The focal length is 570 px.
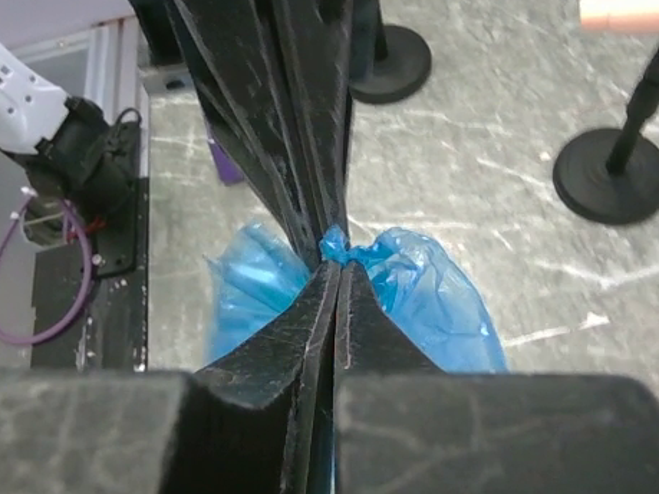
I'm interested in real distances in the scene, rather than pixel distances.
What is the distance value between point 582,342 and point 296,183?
0.423 metres

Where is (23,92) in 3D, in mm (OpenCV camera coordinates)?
(-262, -133, 487)

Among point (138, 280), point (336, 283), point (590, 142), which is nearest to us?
point (336, 283)

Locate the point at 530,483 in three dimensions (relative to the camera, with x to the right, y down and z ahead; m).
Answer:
(0.011, 0.013, 0.030)

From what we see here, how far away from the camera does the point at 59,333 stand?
593mm

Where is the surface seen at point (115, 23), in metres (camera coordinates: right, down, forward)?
(-0.302, -0.315, 0.789)

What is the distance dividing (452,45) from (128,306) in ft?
1.544

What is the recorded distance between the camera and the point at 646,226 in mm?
520

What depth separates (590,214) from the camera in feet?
1.735

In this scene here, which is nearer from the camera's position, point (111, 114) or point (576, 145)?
point (576, 145)

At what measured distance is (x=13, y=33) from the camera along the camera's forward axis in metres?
0.790

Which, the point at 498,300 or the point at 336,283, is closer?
the point at 336,283

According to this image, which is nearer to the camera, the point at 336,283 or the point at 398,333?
the point at 398,333

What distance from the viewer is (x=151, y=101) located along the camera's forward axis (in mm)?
715

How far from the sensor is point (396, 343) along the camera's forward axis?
9.2 cm

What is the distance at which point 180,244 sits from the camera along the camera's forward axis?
2.023ft

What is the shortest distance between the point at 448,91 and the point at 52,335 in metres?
0.496

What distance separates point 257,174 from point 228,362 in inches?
4.04

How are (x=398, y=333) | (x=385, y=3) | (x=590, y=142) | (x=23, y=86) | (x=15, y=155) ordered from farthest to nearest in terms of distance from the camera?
(x=385, y=3)
(x=590, y=142)
(x=15, y=155)
(x=23, y=86)
(x=398, y=333)

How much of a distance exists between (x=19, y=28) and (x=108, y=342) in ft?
1.620

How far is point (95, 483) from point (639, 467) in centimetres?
2.9

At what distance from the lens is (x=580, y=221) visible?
536 millimetres

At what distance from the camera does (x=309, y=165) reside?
150 mm
